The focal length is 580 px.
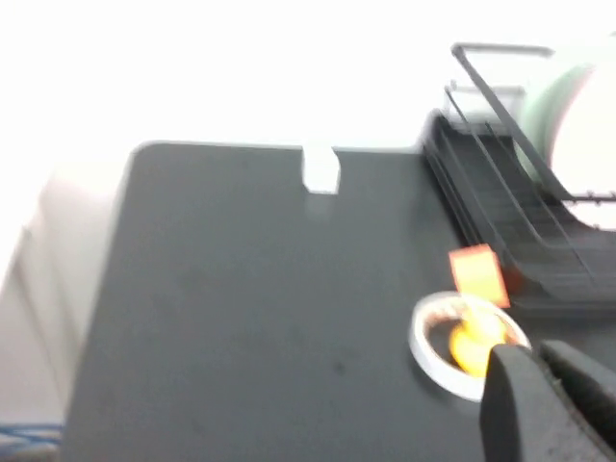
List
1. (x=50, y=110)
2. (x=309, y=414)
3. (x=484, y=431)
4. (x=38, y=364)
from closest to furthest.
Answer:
(x=484, y=431) < (x=309, y=414) < (x=50, y=110) < (x=38, y=364)

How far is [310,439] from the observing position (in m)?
0.427

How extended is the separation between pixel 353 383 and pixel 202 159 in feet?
1.170

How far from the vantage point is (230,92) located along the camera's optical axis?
0.719 meters

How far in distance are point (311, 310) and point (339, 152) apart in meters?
0.279

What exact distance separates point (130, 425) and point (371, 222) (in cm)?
32.7

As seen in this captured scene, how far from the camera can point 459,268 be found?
56.2 cm

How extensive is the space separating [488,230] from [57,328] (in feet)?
2.096

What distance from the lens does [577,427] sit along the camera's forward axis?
8.1 cm

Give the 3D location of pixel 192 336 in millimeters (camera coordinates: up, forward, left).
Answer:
(-83, 493, 95)

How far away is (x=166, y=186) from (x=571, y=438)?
614 mm

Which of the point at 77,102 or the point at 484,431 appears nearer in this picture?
the point at 484,431

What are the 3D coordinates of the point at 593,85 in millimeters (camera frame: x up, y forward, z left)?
(154, 588, -290)

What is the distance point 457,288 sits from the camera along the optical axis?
1.857 feet

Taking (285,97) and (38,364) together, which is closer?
(285,97)

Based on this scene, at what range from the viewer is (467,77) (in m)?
0.728

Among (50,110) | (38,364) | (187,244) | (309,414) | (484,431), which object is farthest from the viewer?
(38,364)

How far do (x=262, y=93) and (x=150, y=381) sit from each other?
400 millimetres

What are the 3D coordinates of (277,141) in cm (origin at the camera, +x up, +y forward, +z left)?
(12.7, 76.1, 3.5)

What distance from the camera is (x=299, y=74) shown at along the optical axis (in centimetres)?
71.0

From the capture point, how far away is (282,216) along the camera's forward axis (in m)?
0.631

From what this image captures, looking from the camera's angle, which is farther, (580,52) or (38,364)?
(38,364)

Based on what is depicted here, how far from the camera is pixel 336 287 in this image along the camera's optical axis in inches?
21.75
